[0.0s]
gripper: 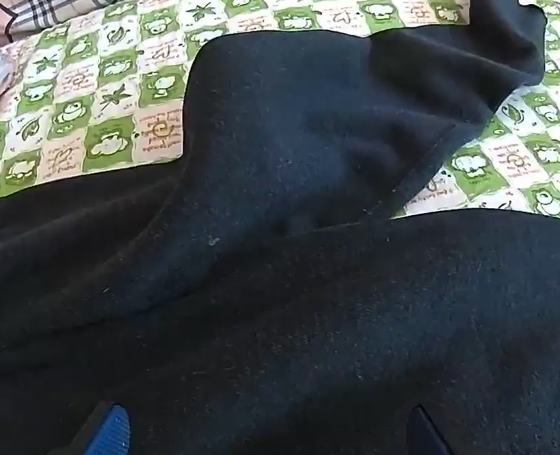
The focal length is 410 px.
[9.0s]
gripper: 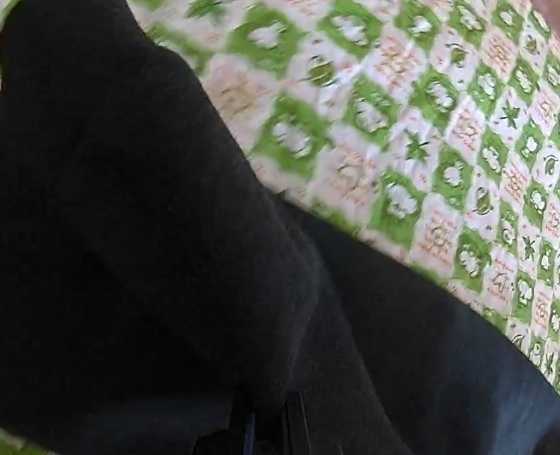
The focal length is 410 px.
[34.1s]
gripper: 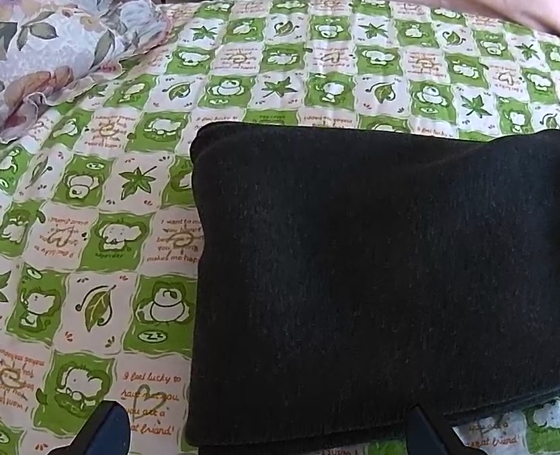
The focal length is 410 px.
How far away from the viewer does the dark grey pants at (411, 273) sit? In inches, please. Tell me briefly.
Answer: The depth is 5.8 inches.
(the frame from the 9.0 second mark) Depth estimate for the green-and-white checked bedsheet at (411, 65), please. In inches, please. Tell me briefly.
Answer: About 10.7 inches.
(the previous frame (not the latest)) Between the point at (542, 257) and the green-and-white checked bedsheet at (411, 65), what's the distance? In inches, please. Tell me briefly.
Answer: My estimate is 8.8 inches.
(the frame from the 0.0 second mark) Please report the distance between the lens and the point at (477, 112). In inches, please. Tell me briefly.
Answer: It's 11.3 inches away.
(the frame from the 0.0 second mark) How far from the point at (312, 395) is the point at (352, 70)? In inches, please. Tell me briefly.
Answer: 9.2 inches
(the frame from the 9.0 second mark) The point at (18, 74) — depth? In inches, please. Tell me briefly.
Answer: Close to 5.5 inches.
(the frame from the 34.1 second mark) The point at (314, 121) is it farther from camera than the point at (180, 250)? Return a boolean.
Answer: true
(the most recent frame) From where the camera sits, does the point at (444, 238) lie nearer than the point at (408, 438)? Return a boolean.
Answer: false
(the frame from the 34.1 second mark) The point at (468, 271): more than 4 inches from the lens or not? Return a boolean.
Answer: true
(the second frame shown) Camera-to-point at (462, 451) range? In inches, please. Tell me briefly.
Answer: 8.8 inches, roughly.
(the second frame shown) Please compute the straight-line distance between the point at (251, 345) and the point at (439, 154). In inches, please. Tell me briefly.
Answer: About 8.5 inches apart.
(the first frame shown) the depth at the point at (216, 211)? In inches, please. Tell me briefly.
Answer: Estimated at 7.6 inches.
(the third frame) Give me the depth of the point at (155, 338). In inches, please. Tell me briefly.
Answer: It's roughly 7.6 inches from the lens.
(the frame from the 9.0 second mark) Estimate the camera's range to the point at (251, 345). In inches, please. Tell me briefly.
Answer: The depth is 5.1 inches.
